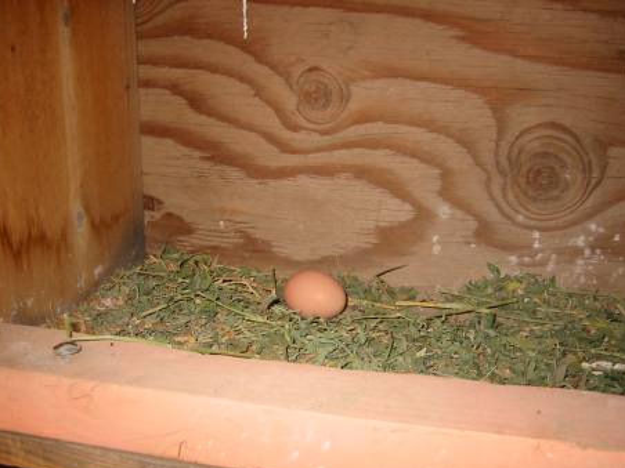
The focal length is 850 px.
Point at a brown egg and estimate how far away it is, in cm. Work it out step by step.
Position in the image: (314, 294)
Edge pixels: (284, 287), (346, 301)
Size in pixels = sqrt((346 - 284)**2 + (301 - 287)**2) = 64 px
Physical size ~ 5.5 cm
Depth = focal length * physical size / size in pixels = 850 * 5.5 / 64 = 73.0 cm
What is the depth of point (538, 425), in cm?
51.2
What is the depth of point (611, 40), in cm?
71.0
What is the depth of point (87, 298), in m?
0.74
